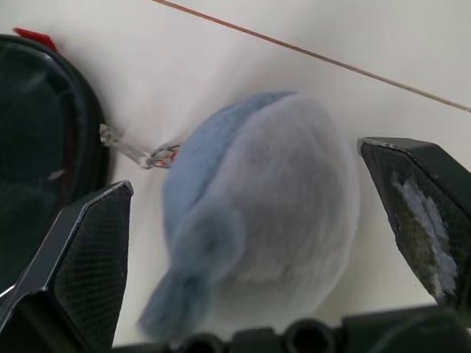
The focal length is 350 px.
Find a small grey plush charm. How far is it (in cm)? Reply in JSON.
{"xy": [261, 186], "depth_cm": 10.2}
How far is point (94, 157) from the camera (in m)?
0.171
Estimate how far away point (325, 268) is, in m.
0.106
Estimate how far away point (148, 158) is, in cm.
17.4
